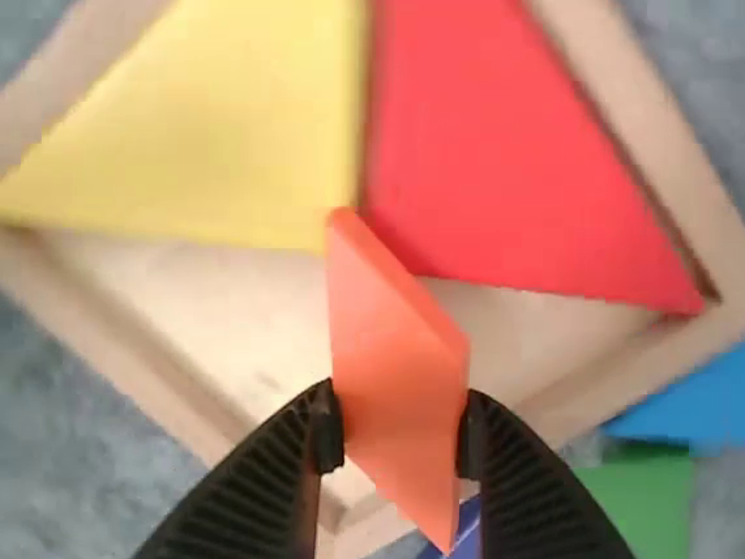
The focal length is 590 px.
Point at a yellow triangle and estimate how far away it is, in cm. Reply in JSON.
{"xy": [223, 128], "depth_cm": 10.5}
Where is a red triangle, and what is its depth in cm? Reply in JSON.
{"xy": [509, 169], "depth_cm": 10.7}
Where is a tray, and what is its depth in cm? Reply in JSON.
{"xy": [672, 169], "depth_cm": 10.6}
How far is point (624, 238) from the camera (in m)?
0.112
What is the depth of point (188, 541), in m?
0.075
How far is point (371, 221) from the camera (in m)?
0.111
